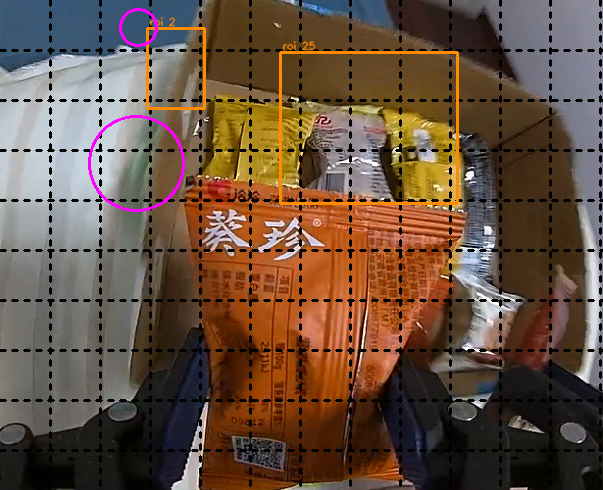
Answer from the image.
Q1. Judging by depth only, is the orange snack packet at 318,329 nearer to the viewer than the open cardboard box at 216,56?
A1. yes

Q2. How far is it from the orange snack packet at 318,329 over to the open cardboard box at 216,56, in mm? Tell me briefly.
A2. approx 259 millimetres

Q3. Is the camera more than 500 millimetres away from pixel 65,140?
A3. no

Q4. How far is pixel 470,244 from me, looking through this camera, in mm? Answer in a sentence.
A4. It's roughly 315 millimetres from the lens.

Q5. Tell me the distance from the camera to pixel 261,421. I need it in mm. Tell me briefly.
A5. About 91 millimetres from the camera.

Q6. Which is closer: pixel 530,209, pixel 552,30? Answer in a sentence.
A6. That would be pixel 530,209.

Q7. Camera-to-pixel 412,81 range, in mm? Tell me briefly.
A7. Depth: 292 millimetres.

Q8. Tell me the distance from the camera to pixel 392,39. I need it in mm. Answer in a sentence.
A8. Pixel 392,39 sits about 250 millimetres away.

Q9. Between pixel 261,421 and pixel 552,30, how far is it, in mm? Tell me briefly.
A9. About 2074 millimetres.

